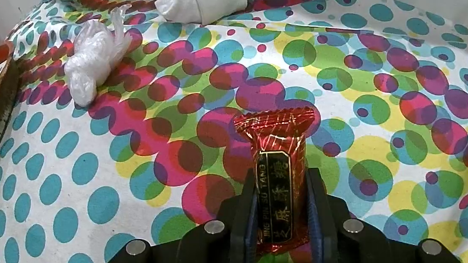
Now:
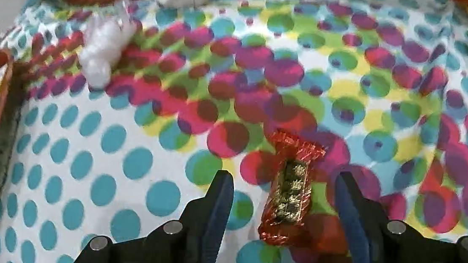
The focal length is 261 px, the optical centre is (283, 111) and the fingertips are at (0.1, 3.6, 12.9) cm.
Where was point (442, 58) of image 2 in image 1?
out of view
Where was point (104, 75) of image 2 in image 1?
[85, 92]
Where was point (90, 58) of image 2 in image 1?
[73, 70]
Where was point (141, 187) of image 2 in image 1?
[102, 236]
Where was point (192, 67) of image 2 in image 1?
[184, 98]
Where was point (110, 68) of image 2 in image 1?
[95, 85]
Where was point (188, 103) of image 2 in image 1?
[169, 144]
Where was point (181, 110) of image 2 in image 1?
[160, 151]
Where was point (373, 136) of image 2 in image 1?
[398, 218]
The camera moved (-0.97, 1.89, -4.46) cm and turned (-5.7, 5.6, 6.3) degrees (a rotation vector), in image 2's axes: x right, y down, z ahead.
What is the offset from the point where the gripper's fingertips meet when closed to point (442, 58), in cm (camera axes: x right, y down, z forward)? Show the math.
Same point in image 1: out of view, so can't triangulate
Depth ≈ 18.2 cm
Right of the camera ≈ 13.0 cm
Down from the camera ≈ -4.3 cm
From the fingertips = (right, down, depth) - fingertips = (13.0, -4.3, 18.2) - (0.1, 3.6, 12.9) = (12.9, -7.9, 5.3) cm
Between the fingers? no
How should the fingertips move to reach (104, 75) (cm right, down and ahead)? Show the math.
Same point in image 1: (85, 92)
Lens distortion: too large to triangulate
Depth ≈ 18.0 cm
Right of the camera ≈ -15.0 cm
Down from the camera ≈ -3.0 cm
From the fingertips = (right, down, depth) - fingertips = (-15.0, -3.0, 18.0) - (0.1, 3.6, 12.9) = (-15.1, -6.6, 5.1) cm
Between the fingers? no
